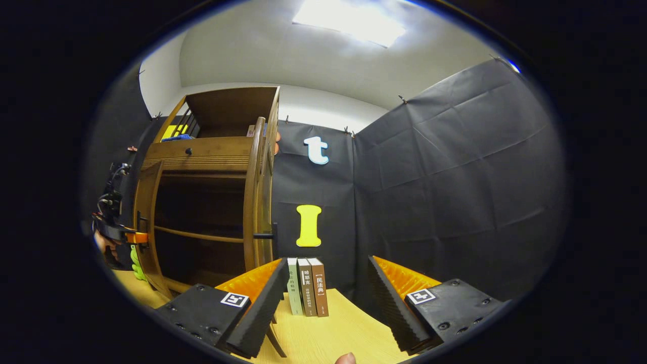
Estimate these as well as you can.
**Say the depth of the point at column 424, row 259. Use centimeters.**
63.5

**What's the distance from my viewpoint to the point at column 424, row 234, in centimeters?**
68.2

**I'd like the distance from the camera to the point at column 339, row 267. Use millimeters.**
1066

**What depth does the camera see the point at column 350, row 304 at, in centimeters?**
55.5

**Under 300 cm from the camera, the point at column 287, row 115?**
Yes.

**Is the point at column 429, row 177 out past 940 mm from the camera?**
No.

